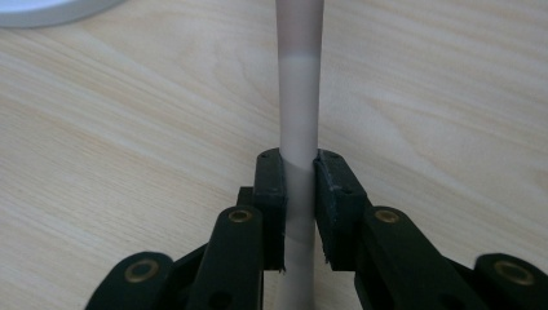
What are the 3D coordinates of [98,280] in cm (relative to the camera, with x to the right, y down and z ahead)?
(-8.3, 6.0, 13.3)

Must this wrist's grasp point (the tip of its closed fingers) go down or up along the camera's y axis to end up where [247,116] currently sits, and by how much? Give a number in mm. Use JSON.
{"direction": "up", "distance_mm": 25}

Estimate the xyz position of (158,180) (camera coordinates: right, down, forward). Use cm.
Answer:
(-5.7, 1.3, 13.9)

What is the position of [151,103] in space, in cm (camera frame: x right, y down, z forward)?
(-6.2, -2.6, 14.4)

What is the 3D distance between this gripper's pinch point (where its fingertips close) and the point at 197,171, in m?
0.05

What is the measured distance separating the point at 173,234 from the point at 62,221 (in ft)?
0.18

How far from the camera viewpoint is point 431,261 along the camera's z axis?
55 millimetres

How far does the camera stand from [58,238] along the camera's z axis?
137 millimetres

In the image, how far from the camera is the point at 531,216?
0.13 metres

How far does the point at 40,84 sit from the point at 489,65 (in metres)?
0.23

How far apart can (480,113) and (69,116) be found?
0.684 feet

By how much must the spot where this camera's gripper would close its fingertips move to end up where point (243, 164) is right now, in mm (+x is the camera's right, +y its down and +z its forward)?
(-23, -2, 26)

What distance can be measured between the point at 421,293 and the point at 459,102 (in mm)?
124

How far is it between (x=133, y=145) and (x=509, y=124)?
0.613ft

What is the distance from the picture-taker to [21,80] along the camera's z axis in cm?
14.8

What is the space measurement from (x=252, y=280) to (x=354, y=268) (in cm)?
3.9

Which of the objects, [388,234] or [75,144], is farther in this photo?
[75,144]

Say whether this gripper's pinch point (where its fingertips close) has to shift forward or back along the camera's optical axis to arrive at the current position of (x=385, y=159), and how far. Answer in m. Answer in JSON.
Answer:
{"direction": "forward", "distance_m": 0.024}

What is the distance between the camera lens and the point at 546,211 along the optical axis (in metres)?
0.13

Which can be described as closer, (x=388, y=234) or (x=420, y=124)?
(x=388, y=234)

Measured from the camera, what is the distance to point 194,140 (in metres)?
0.14

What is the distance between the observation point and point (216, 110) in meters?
0.14

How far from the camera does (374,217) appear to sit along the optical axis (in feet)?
0.23

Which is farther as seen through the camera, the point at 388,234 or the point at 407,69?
the point at 407,69

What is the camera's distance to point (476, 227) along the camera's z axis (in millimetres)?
131
